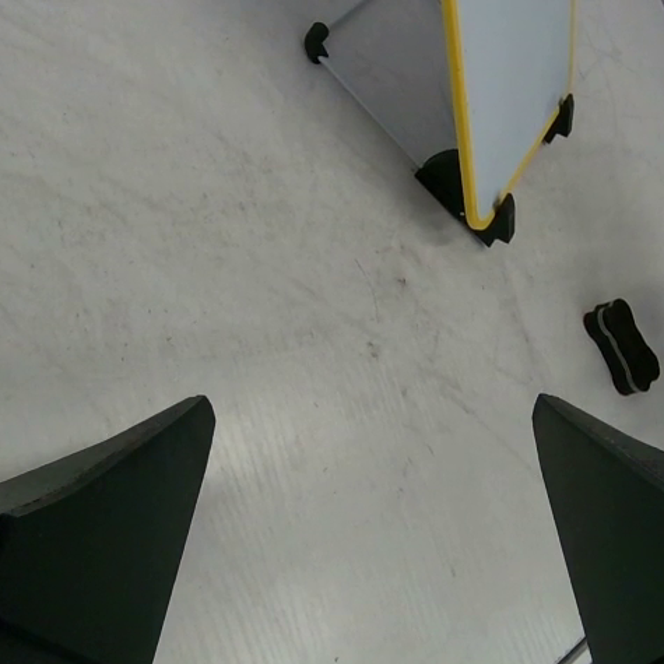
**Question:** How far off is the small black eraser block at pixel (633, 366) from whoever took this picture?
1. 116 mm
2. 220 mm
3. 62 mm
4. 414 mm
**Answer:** 4

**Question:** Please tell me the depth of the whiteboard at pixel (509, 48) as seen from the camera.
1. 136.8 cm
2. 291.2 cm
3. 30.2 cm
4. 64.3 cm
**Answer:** 3

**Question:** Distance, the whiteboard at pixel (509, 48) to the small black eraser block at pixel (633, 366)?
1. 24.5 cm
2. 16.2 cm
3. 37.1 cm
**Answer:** 1

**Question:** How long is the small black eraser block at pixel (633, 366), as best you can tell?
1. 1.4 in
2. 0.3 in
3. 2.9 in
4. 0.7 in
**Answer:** 3

